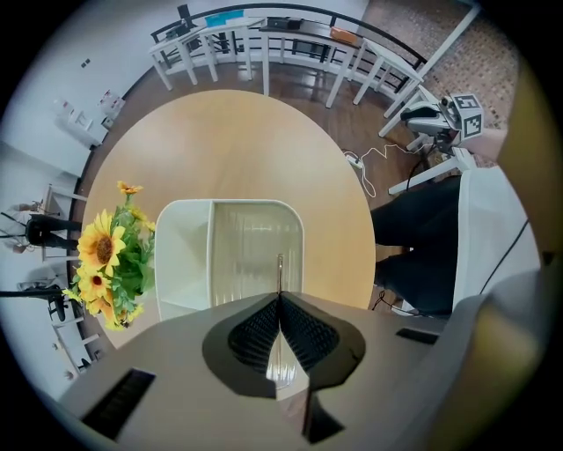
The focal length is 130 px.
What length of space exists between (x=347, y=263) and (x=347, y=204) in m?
0.116

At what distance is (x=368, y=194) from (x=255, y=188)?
1.147m

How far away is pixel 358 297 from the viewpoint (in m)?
0.204

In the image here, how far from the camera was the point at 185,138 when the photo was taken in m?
0.277

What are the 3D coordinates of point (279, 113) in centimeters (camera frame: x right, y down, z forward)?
(-0.8, -31.2, 31.7)

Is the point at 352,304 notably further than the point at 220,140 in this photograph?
No

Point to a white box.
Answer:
[180,255]

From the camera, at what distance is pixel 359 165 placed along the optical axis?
1.070 metres

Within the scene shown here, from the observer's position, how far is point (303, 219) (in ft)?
0.773

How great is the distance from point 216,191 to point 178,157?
0.165 meters

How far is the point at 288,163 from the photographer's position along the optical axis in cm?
26.8

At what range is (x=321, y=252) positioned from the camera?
0.223 meters

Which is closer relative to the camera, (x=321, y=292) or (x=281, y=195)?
(x=321, y=292)

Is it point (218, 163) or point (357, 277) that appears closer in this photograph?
point (357, 277)

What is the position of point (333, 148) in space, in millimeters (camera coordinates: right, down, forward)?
(126, -181, 289)

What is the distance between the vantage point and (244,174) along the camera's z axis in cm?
25.4

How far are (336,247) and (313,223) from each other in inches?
2.41

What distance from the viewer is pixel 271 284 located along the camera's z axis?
0.690 ft
